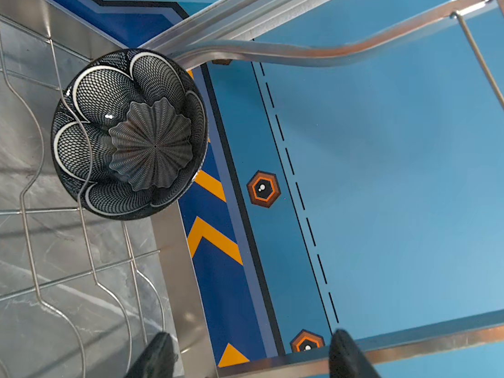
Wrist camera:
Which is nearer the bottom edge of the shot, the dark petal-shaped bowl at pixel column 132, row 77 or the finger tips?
the finger tips

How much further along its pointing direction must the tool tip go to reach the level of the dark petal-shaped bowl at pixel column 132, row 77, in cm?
18.3

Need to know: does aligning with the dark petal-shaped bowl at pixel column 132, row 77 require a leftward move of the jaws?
yes

